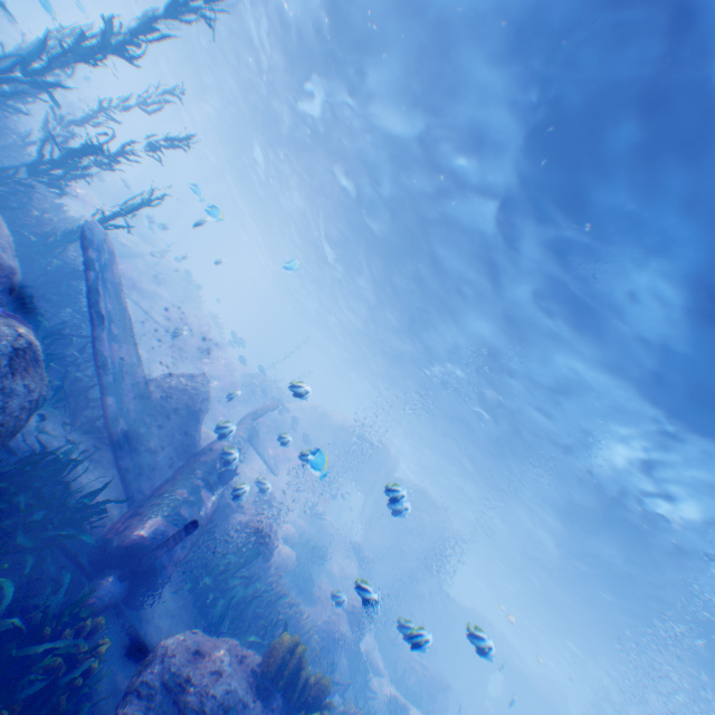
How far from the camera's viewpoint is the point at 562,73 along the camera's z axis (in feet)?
25.9

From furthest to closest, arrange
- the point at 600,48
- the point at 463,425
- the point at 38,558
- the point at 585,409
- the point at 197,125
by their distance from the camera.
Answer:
the point at 197,125
the point at 463,425
the point at 585,409
the point at 600,48
the point at 38,558

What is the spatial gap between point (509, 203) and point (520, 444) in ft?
42.5

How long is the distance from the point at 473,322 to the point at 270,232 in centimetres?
3061

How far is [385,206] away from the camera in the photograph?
55.7ft

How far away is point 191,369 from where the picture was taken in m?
23.7

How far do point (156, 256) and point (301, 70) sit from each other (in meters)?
11.2

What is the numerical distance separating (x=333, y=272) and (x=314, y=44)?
51.4ft

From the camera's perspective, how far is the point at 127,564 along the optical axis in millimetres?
5844

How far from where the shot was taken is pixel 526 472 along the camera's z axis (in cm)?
2023

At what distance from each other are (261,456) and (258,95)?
71.2 ft

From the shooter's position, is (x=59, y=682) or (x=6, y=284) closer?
(x=59, y=682)

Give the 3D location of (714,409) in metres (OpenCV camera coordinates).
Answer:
(9.25, 1.35, 9.27)

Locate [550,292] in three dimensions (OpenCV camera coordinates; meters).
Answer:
(6.27, -2.13, 11.62)

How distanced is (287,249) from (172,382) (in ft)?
98.2

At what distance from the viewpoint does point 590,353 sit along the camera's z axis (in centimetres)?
1166

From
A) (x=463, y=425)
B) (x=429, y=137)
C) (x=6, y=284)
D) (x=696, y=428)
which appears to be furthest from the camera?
(x=463, y=425)

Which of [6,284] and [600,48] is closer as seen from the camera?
[6,284]

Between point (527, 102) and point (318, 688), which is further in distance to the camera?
point (527, 102)

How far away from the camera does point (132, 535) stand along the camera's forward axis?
5.93 m

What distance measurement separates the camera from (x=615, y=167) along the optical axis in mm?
8070

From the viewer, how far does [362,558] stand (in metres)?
22.0

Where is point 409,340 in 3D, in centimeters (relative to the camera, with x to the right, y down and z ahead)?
(346, -115, 2381)
